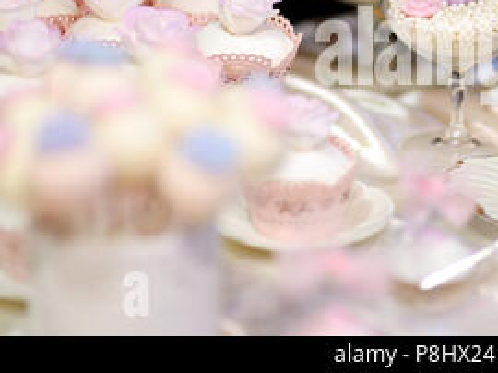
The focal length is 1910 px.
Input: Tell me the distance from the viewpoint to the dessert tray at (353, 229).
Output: approximately 1.26 metres
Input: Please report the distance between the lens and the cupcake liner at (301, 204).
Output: approximately 1.23 metres
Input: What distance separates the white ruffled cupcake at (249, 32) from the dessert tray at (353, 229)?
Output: approximately 0.18 metres
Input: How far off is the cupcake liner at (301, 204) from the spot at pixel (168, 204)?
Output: approximately 0.23 metres
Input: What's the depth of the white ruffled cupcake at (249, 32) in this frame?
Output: approximately 1.36 metres
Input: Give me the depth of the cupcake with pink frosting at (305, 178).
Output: approximately 1.22 metres
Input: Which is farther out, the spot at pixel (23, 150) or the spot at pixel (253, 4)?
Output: the spot at pixel (253, 4)
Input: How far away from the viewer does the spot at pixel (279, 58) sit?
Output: approximately 1.35 metres
